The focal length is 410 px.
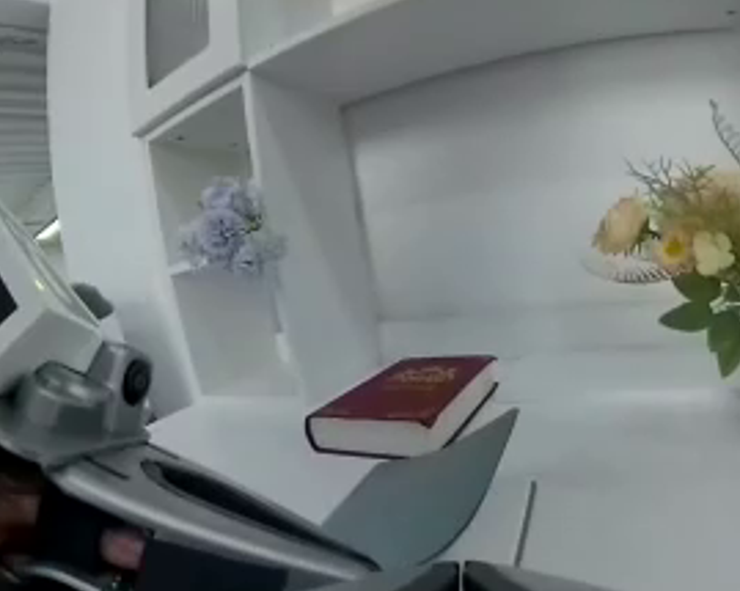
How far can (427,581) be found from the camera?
0.086 metres

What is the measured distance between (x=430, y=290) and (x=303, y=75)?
0.419m

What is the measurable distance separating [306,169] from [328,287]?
19.6cm

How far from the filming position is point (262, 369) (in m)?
0.919

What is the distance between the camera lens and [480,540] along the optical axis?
244mm

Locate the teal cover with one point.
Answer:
(430, 476)

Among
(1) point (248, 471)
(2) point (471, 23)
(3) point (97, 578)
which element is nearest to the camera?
(3) point (97, 578)

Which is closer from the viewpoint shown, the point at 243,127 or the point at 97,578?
the point at 97,578

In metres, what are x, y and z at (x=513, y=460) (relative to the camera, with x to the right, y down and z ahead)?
(0.129, 0.152, 0.348)

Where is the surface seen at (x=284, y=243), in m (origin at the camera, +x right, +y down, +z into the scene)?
(-0.113, -0.069, 0.565)

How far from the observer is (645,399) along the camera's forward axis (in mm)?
397

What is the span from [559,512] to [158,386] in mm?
1406

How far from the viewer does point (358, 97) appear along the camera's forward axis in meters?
0.772

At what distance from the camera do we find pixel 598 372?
51.0 centimetres

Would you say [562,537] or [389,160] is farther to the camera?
[389,160]

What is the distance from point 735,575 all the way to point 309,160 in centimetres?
74.2

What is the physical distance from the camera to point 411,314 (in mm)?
795

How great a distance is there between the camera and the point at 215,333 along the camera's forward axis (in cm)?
83.3
